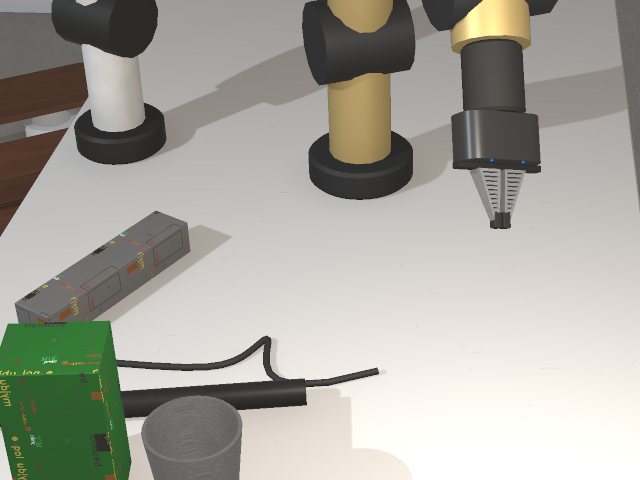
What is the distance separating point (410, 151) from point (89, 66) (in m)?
0.397

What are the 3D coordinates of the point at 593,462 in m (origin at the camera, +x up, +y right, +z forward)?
(-0.193, 0.237, 1.152)

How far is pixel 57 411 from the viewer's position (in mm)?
1052

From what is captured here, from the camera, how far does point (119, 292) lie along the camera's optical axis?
1377 mm

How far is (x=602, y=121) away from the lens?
1.678m

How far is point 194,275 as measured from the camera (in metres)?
1.419

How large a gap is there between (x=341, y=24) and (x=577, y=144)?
368mm

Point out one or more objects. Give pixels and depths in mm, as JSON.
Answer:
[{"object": "box", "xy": [108, 272], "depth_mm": 1359}]

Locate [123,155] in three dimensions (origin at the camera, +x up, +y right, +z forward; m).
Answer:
(0.103, -0.239, 1.620)

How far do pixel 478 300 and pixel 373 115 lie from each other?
27.0 cm

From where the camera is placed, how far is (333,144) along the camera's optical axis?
1544 mm

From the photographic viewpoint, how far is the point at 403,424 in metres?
1.203

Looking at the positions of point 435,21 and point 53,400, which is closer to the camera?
point 53,400

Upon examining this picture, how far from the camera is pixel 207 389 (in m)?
1.215

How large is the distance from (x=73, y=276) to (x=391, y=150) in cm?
41.9

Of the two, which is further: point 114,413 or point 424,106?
point 424,106

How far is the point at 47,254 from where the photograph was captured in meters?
1.465

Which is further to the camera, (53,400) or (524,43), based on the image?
(524,43)
